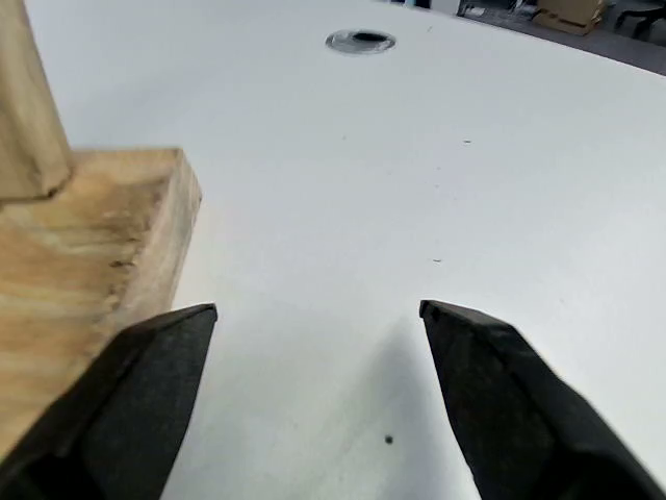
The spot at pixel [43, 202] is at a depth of 0.13 m.
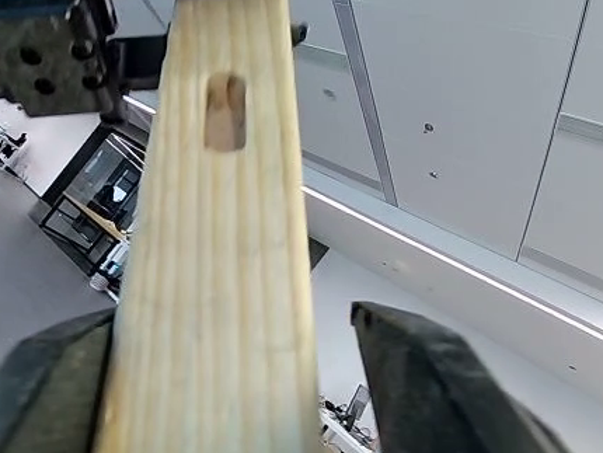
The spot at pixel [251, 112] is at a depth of 0.12 m.
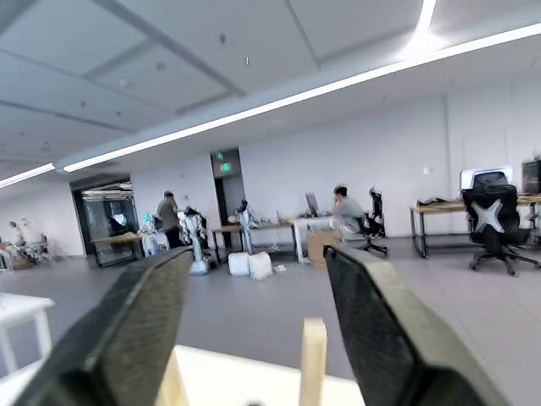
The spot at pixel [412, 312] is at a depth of 0.06 m.
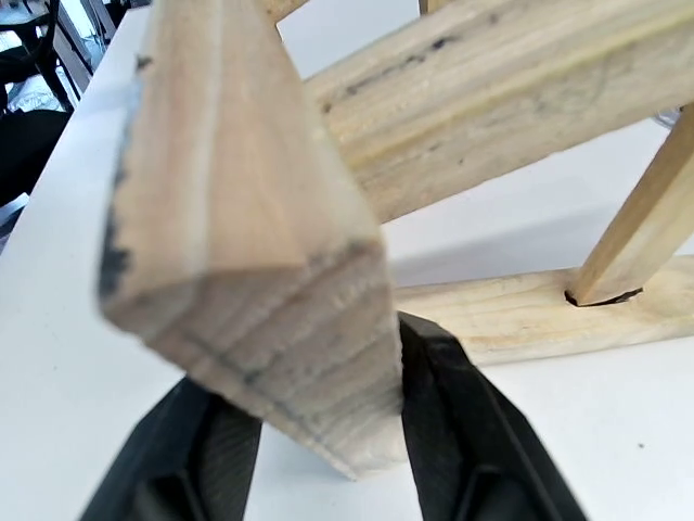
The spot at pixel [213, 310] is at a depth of 0.05 m.
